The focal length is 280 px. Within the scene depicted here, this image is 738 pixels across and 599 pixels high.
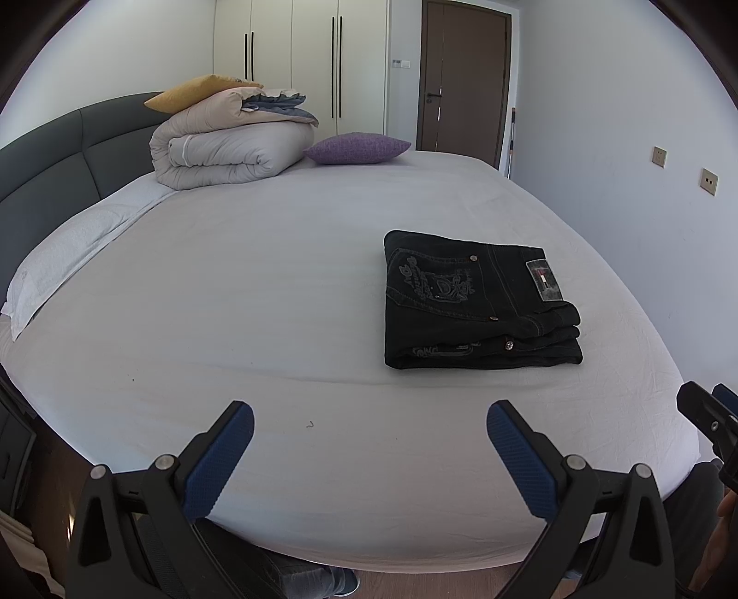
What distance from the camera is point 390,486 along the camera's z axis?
187 millimetres

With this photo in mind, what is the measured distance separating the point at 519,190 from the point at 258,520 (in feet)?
3.472

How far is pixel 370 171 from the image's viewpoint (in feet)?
3.032

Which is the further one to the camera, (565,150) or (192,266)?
(565,150)

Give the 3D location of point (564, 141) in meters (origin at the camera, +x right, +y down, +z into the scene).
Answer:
(1.371, -1.247, 1.342)

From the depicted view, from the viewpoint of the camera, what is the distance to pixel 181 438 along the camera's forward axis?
0.667 ft

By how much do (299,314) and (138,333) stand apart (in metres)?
0.249

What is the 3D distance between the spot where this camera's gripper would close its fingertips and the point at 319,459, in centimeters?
11.5

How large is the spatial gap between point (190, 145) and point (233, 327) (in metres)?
0.972

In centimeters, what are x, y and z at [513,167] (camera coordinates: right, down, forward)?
(143.4, -150.3, 227.6)

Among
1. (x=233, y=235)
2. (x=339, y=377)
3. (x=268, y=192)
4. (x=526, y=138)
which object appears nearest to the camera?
(x=339, y=377)

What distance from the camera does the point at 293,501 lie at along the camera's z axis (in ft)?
0.574

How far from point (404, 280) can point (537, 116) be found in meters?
2.506

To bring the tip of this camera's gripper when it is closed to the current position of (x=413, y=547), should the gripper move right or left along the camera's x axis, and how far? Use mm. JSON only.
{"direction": "right", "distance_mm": 31}

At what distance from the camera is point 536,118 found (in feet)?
5.360

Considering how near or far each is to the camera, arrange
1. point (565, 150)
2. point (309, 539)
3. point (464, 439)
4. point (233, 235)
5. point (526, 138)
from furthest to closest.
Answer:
point (526, 138) > point (565, 150) > point (233, 235) > point (464, 439) > point (309, 539)

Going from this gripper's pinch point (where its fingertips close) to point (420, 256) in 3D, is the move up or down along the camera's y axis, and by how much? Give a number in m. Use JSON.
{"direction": "up", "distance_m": 0.119}

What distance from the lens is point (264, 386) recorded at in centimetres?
25.6

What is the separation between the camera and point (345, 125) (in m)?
1.945

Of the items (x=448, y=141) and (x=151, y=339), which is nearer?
(x=151, y=339)

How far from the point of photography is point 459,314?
0.300 metres

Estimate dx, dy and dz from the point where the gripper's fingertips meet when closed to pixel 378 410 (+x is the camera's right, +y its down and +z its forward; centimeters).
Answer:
(0.8, 4.7, 11.0)

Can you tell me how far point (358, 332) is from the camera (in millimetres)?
315

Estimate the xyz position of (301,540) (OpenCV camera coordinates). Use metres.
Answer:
(-0.049, 0.159, 0.152)

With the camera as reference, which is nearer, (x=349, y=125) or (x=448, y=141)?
(x=349, y=125)

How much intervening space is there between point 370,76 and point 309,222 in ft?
6.621

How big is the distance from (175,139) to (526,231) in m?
1.278
